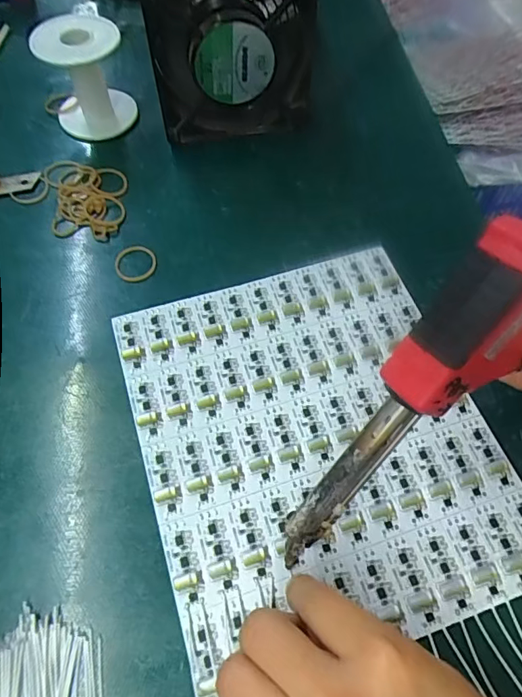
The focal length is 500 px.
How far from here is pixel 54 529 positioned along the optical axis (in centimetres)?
26.7

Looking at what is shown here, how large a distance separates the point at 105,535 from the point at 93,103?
34.9cm

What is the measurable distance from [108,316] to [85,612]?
0.579ft

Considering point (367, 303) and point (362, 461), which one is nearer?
point (362, 461)

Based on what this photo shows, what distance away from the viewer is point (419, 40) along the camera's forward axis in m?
0.964

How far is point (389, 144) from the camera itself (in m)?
0.431

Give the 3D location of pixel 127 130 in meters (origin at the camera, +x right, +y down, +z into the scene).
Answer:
(-0.114, -0.186, 0.432)

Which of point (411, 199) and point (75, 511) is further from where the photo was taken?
point (411, 199)

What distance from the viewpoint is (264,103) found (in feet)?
1.324

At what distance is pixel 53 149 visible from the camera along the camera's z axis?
0.416 meters

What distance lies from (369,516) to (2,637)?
193mm

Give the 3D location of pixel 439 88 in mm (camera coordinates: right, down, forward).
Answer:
(309, -450, 864)

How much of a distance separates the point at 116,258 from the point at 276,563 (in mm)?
233

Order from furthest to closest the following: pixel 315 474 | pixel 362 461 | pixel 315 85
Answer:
1. pixel 315 85
2. pixel 315 474
3. pixel 362 461

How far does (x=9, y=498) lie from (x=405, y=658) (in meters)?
0.218

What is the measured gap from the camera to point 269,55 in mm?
370

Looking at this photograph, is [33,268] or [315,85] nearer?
[33,268]

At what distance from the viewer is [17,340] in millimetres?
326

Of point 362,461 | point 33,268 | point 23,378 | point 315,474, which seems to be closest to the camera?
point 362,461

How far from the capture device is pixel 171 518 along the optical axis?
0.270m

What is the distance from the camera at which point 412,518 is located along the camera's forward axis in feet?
0.881

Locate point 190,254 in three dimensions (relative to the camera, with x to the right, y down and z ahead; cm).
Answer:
(-5.1, -6.8, 36.3)

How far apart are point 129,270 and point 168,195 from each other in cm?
7.5
